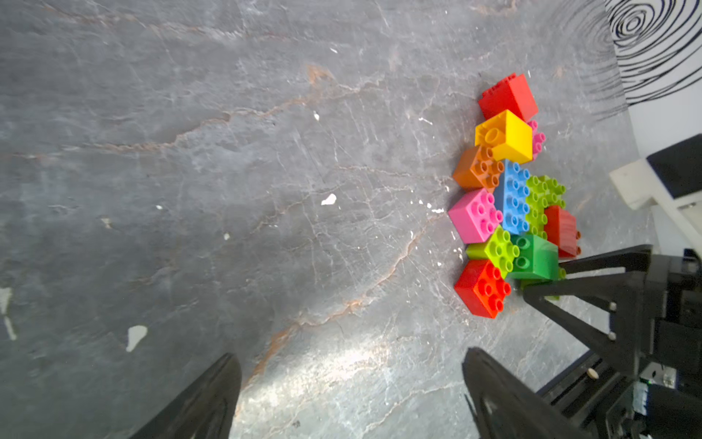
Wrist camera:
> In the camera image, does the blue brick near [510, 191] fail to be on the gripper's left?
yes
> If you counted objects on each side of the photo's vertical midline, which side's count, right or left, would include the pink brick near [476, 218]?
right
> Of the two upright gridlines in a rule-of-thirds overlay, which one, right or left, is closer to the lego near [481, 287]?
right
> With a gradient filter shading the upper part of the frame, which of the lego near [481, 287] or the pink brick near [476, 218] receives heavier shading?
the pink brick
